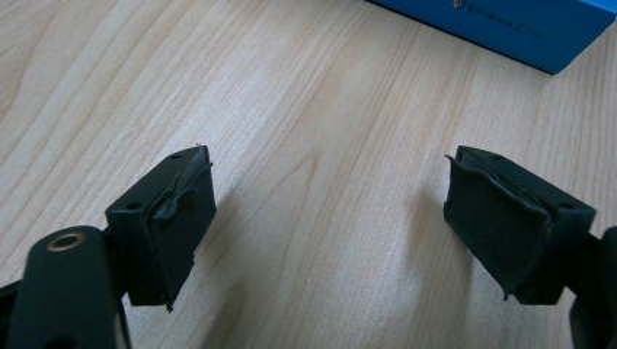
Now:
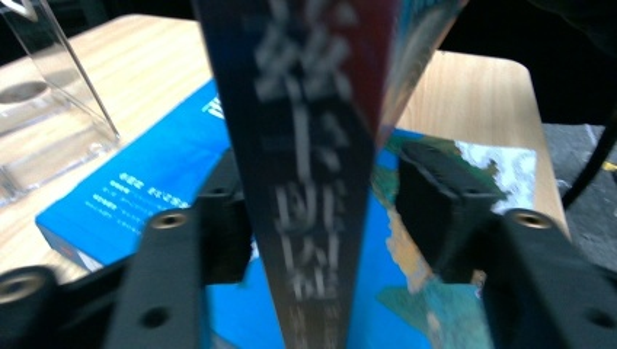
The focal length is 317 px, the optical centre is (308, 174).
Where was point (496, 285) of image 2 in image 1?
on the gripper
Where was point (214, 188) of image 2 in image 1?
on the gripper
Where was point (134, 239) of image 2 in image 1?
out of view
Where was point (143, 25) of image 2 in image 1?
out of view
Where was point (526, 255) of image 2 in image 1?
on the gripper
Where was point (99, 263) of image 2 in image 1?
out of view
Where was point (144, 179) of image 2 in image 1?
out of view
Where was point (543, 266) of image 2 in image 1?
on the gripper
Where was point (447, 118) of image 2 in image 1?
out of view
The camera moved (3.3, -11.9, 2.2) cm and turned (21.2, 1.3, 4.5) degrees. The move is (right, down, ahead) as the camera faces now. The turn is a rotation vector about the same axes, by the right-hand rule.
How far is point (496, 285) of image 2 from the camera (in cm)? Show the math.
Same point in image 1: it moves with the camera, so can't triangulate
Estimated depth ≈ 7.0 cm
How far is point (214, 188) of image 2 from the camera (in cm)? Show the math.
Same point in image 1: it moves with the camera, so can't triangulate
Estimated depth ≈ 7.9 cm
